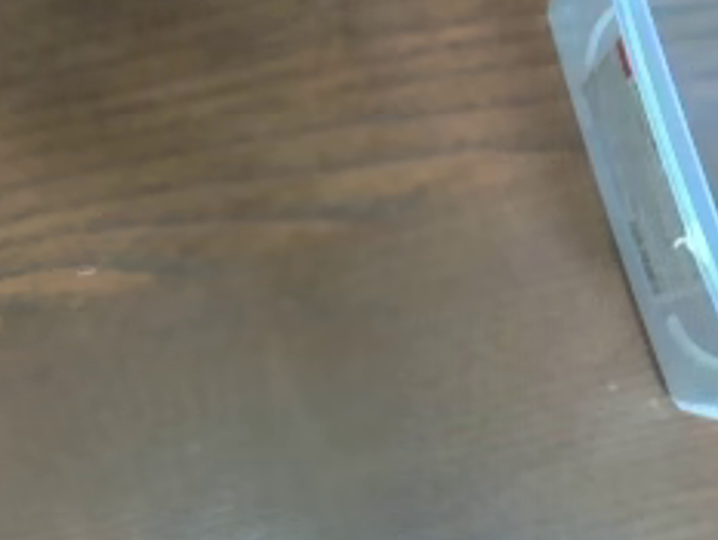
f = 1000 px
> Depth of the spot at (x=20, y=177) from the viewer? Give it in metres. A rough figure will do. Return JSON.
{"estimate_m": 0.37}
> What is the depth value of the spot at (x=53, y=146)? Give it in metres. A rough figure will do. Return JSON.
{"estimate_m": 0.37}
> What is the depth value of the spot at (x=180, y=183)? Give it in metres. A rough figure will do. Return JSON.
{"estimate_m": 0.37}
